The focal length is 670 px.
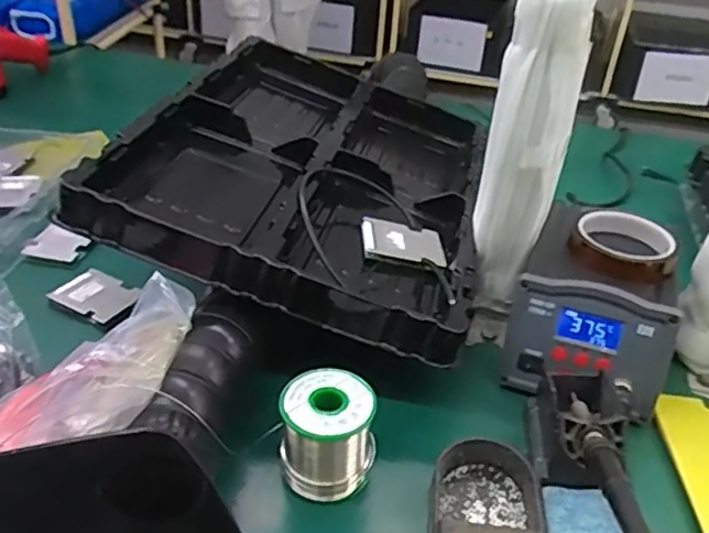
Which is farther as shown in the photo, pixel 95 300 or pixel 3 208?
pixel 3 208

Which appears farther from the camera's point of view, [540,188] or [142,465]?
[540,188]

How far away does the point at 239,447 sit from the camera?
493 millimetres

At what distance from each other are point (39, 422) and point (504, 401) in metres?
0.374

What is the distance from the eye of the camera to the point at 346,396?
1.577 feet

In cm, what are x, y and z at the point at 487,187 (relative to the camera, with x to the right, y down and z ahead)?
(11.8, -7.0, 59.1)

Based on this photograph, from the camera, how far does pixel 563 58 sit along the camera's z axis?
523 mm

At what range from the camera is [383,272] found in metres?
0.608

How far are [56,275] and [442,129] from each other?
0.521 m

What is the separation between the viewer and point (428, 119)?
906 mm

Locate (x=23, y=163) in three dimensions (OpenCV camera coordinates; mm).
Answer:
(-427, -133, 861)

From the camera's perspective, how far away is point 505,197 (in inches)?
23.12

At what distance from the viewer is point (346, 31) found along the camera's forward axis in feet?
8.960

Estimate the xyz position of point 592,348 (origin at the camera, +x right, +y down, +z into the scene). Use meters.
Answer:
(0.199, 0.069, 0.557)

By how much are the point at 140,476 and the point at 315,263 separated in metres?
0.255

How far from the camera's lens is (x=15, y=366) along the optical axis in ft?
1.840

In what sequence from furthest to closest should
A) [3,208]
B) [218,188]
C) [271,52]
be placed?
[271,52]
[3,208]
[218,188]

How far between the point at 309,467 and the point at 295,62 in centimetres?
58.5

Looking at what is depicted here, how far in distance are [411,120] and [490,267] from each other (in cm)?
32.9

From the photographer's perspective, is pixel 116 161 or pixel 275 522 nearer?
pixel 275 522

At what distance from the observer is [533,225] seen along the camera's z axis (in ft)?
1.977

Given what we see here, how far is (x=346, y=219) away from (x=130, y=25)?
1181mm

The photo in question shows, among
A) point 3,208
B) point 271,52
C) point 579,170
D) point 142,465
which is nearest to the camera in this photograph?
point 142,465
